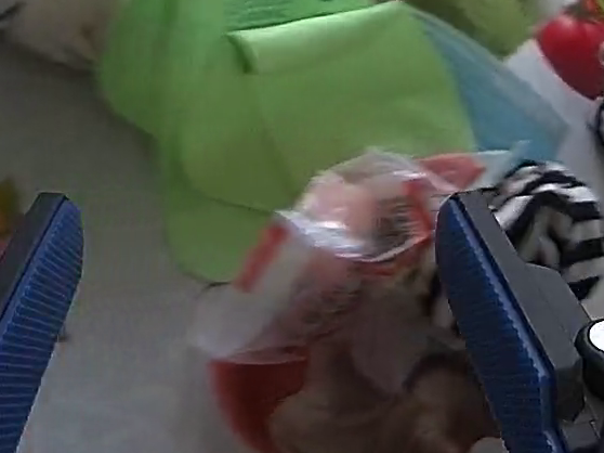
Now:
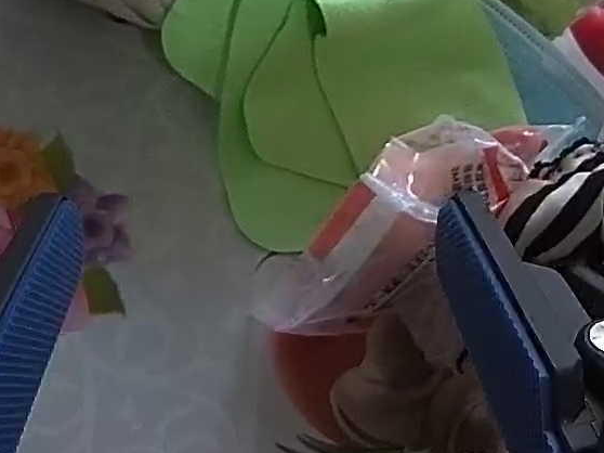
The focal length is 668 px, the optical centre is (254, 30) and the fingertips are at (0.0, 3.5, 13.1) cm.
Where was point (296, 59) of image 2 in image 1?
[228, 95]
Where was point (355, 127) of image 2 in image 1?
[295, 157]
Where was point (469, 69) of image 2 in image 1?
[410, 95]
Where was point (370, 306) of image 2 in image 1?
[303, 336]
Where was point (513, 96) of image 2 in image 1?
[461, 119]
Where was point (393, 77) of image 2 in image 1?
[329, 107]
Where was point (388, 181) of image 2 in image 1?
[314, 216]
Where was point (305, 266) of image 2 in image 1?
[238, 297]
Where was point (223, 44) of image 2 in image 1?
[155, 84]
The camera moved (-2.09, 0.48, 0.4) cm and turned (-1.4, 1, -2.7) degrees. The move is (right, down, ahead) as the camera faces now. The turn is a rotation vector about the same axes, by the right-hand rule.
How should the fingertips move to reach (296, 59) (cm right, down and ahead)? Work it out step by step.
Match in image 1: (228, 95)
Lens distortion: small
With the camera's turn undone = (228, 95) rotated by (1.4, -1, 2.7) degrees = (214, 77)
Shift in x = 214 - 296 = -82 px
Pixels from centre = 214 - 254 = -40 px
Depth = (focal length * move right - pixels from centre * move ahead) / shift = (668 * (-2.09) - (-40) * 0.4) / (-82) = (-1396.12 - (-16)) / (-82) = -1380.12 / (-82) = 16.8 cm
Right of the camera = (x - centre x) * depth / focal length = (296 - 254) * 16.8 / 668 = 1.1 cm
Down from the camera = (y - centre y) * depth / focal length = (59 - 30) * 16.8 / 668 = 0.7 cm
Offset = (right, down, depth) - fingertips = (1.1, 0.7, 16.8) - (0.0, 3.5, 13.1) = (1.1, -2.8, 3.7) cm
Is that point where the fingertips would close? no
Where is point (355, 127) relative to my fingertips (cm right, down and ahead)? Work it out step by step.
Match in image 1: (295, 157)
Lens distortion: small
With the camera's turn undone = (295, 157) rotated by (1.4, -1, 2.7) degrees = (278, 142)
Shift in x = 278 - 355 = -77 px
Pixels from centre = 278 - 254 = 24 px
Depth = (focal length * move right - pixels from centre * move ahead) / shift = (668 * (-2.09) - 24 * 0.4) / (-77) = (-1396.12 - 9.6) / (-77) = -1405.72 / (-77) = 18.3 cm
Right of the camera = (x - centre x) * depth / focal length = (355 - 254) * 18.3 / 668 = 2.8 cm
Down from the camera = (y - centre y) * depth / focal length = (127 - 30) * 18.3 / 668 = 2.7 cm
Offset = (right, down, depth) - fingertips = (2.8, 2.7, 18.3) - (0.0, 3.5, 13.1) = (2.8, -0.8, 5.2) cm
Is that point where the fingertips would close? no
